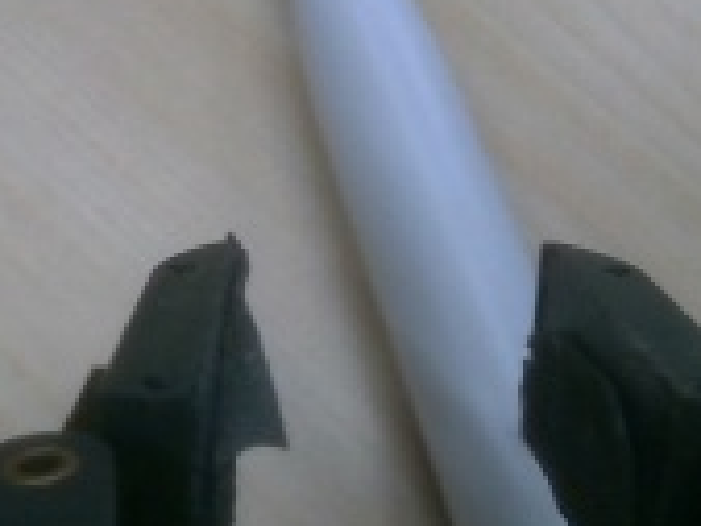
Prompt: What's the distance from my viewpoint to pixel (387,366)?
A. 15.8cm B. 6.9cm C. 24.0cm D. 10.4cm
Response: A. 15.8cm

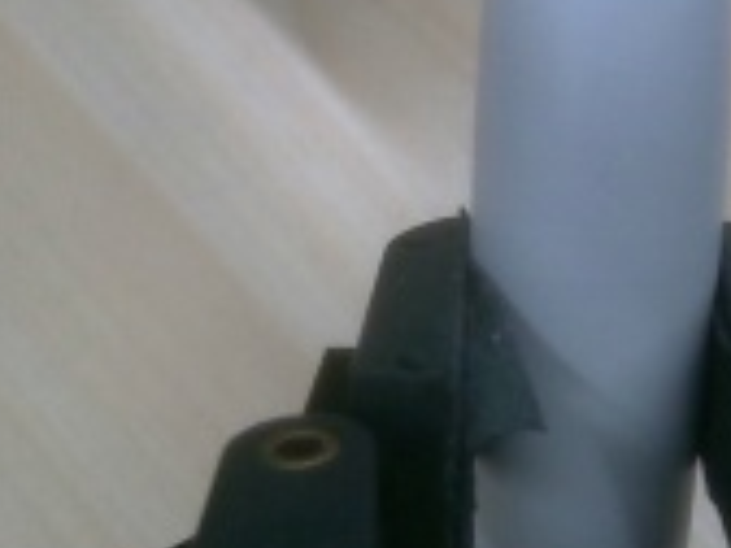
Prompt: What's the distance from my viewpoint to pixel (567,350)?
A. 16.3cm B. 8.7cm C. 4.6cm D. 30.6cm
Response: B. 8.7cm

